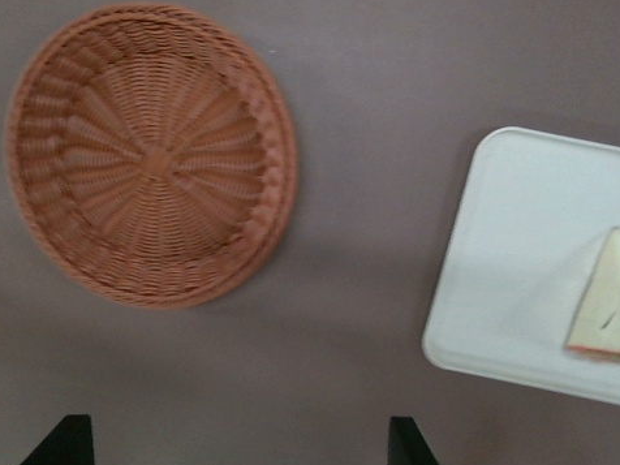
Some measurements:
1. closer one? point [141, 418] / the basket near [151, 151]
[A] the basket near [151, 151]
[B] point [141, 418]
[A] the basket near [151, 151]
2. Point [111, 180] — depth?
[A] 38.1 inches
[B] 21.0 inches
[B] 21.0 inches
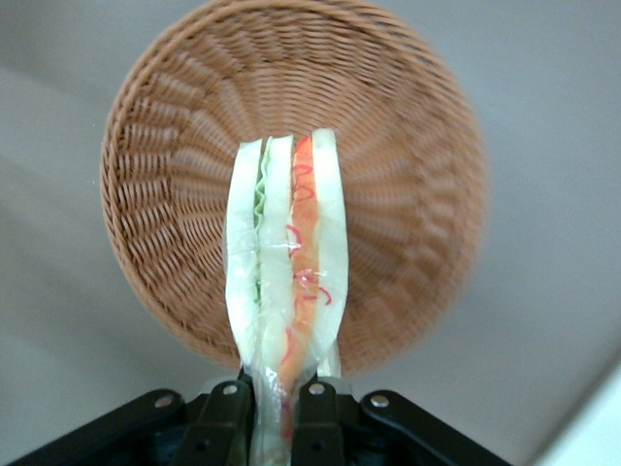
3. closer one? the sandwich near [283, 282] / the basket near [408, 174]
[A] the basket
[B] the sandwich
[B] the sandwich
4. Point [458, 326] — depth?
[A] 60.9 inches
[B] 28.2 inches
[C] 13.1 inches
[C] 13.1 inches
